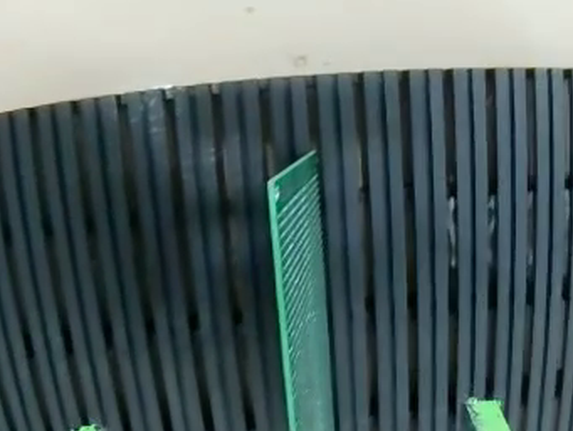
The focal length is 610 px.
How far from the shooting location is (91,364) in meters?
0.215

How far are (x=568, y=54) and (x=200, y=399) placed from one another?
0.201 m

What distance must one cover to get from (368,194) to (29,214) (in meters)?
0.120

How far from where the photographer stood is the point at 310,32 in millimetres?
219

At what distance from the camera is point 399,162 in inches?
8.19

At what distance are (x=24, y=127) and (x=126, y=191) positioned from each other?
0.043 meters

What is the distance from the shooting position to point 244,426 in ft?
0.727

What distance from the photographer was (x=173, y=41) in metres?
0.217

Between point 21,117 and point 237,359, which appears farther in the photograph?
point 237,359

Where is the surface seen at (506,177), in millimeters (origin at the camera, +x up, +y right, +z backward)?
(15, 80, -211)

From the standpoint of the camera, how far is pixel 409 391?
224mm

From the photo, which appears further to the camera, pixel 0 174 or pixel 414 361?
pixel 414 361

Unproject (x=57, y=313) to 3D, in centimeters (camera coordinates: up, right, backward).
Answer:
(-3.4, -8.3, -20.9)

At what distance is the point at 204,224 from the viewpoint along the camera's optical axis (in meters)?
0.211

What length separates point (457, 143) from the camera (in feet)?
0.683

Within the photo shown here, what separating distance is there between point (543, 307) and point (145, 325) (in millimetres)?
152

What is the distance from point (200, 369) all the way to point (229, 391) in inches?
0.53

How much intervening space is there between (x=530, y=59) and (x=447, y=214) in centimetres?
7.5

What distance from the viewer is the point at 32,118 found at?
0.656ft

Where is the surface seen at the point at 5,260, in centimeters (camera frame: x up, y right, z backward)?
(-1.4, -10.2, -20.5)
